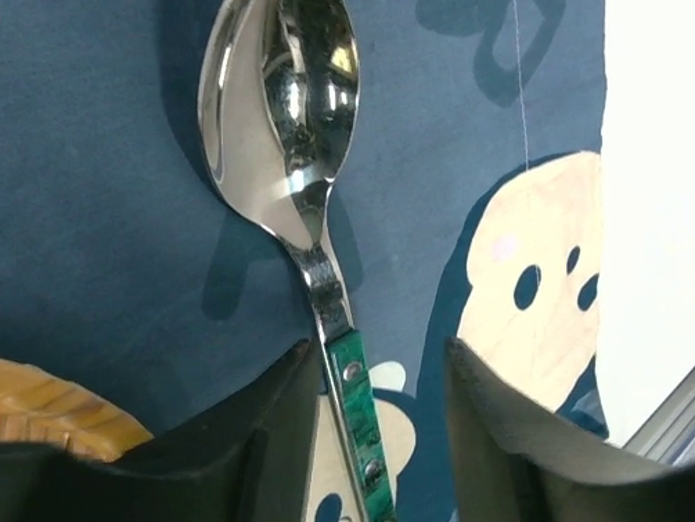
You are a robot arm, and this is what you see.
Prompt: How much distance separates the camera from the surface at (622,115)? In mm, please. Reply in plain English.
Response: The distance between the lens and the surface at (622,115) is 221mm.

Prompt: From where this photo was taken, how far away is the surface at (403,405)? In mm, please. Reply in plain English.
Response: From where the picture was taken, the surface at (403,405) is about 197mm away.

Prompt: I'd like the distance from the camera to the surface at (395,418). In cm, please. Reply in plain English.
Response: The distance between the lens and the surface at (395,418) is 20cm.

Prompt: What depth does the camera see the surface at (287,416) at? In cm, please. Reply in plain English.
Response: The surface at (287,416) is at a depth of 10cm.

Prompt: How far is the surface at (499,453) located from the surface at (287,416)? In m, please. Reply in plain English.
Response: Straight-line distance, the surface at (499,453) to the surface at (287,416): 0.04m.

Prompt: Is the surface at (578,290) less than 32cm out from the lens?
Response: Yes

